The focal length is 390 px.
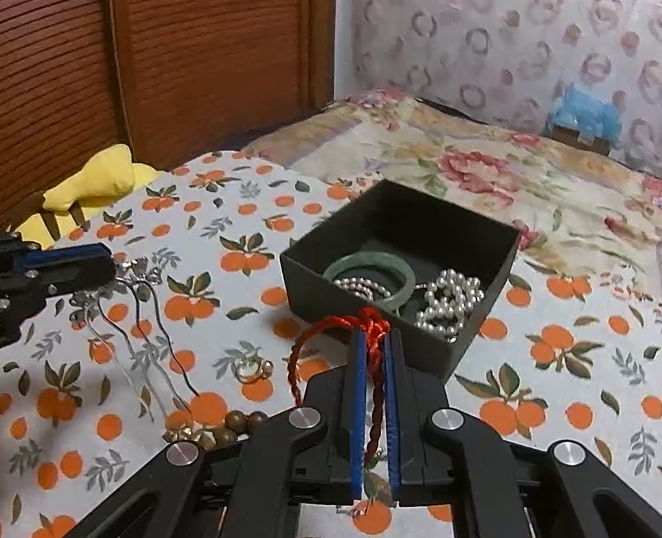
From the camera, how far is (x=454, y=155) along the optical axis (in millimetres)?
1141

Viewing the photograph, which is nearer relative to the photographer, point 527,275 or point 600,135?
point 527,275

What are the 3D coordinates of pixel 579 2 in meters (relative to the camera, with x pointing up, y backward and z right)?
(1.271, -1.260, 1.154)

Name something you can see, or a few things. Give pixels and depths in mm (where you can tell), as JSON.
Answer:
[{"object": "open black box", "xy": [441, 224], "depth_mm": 308}, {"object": "silver tasselled hairpin", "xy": [151, 275]}]

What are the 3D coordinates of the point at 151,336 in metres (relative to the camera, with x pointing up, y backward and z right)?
(-0.054, -0.282, -0.142)

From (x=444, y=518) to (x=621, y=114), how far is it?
2069 millimetres

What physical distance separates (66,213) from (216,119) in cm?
61.1

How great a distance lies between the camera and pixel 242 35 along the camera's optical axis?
1.007 metres

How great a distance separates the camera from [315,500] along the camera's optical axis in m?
0.071

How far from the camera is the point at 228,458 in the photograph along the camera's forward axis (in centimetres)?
7.6

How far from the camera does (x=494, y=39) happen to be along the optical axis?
1.629m

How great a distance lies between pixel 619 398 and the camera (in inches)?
8.34

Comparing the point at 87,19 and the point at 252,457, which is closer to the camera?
the point at 252,457

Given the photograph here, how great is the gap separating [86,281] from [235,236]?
0.651ft

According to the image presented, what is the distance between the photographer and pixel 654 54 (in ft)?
3.818

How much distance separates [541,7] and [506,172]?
115.2cm

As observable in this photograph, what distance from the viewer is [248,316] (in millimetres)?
296

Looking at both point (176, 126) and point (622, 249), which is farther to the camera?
point (176, 126)
